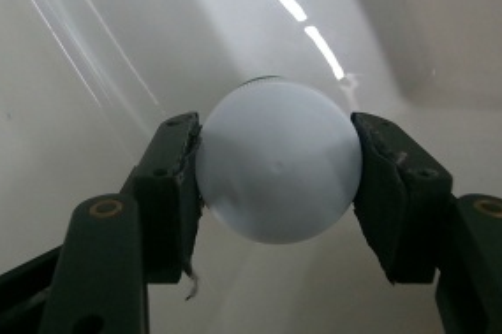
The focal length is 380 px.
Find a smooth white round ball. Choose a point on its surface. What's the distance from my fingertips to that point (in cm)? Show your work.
Where the fingertips would meet: pixel (274, 145), depth ≈ 11.2 cm
Smooth white round ball: pixel (279, 153), depth ≈ 9.1 cm
Forward = object depth − fingertip depth = 9.1 − 11.2 = -2.1 cm
Right of the fingertips ≈ -0.1 cm
Down from the fingertips ≈ 0.1 cm
Distance = √(forward² + right² + down²) = √((-2.1)² + (-0.1)² + 0.1²) = 2.1 cm
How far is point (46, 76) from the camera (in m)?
0.173
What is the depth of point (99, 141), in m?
0.181
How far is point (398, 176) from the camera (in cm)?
7.6
